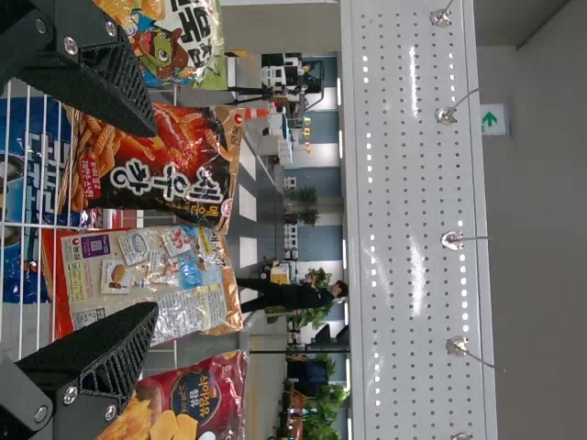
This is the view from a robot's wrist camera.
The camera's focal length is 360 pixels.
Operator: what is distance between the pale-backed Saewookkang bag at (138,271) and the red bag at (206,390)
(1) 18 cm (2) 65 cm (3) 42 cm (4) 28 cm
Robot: 1
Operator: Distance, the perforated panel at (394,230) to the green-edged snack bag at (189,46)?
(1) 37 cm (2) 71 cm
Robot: 1
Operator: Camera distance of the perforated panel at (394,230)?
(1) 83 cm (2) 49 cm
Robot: 2
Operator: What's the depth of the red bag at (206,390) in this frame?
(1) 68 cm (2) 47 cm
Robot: 2
